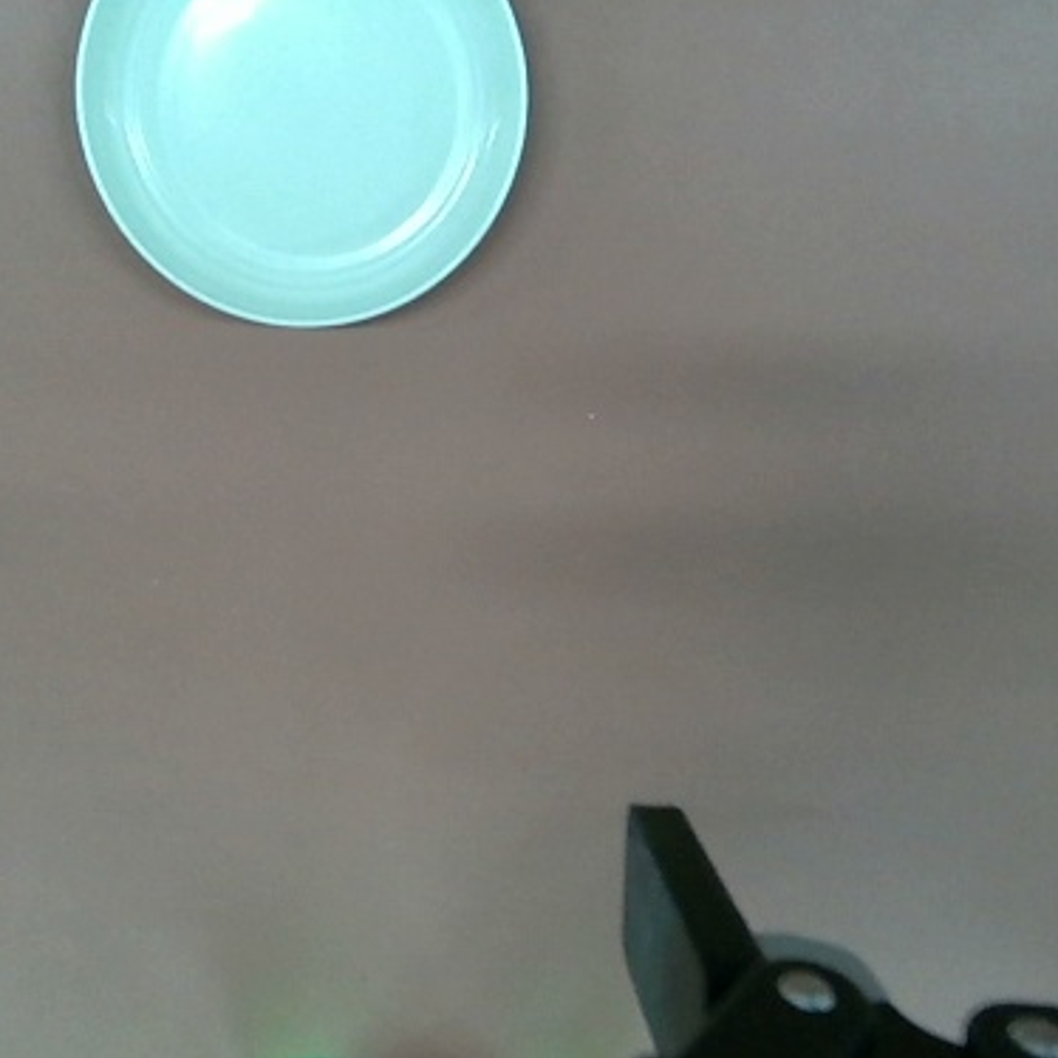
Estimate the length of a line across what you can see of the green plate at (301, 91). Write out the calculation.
True size: about 20.1 cm
Edge pixels: (74, 91), (530, 91)
Size in the image = 530 - 74 = 456 px
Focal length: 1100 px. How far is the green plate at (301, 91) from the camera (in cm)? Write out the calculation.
Depth = focal length * true size / size in the image = 1100 * 20.1 / 456 = 48.5 cm
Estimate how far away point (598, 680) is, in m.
0.595
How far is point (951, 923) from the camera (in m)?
0.641
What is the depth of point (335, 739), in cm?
60.6
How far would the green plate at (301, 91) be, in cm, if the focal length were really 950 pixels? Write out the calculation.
Depth = focal length * true size / size in the image = 950 * 20.1 / 456 = 41.9 cm
